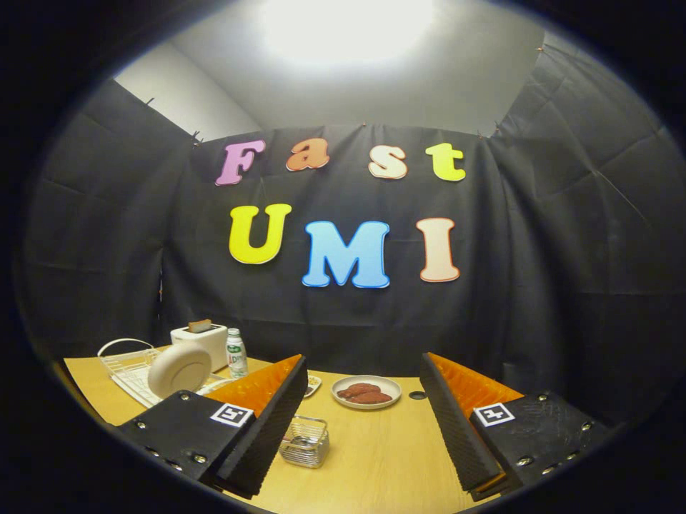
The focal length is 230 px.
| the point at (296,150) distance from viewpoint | 111.7 cm |
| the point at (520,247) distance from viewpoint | 71.4 cm |
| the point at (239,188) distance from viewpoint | 111.6 cm |
